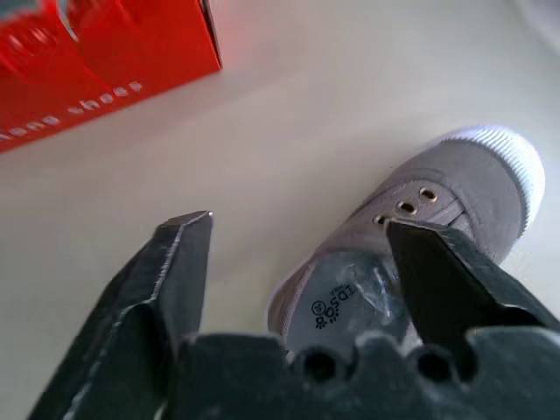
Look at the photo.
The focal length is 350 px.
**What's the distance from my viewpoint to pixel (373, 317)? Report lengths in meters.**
0.135 m

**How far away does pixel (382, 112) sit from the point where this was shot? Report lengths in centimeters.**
20.2 cm

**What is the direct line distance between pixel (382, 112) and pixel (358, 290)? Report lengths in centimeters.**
11.4 cm

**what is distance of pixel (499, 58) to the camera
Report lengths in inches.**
8.2 in

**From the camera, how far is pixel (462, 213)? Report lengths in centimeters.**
14.5 cm

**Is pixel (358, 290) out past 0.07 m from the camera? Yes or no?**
yes

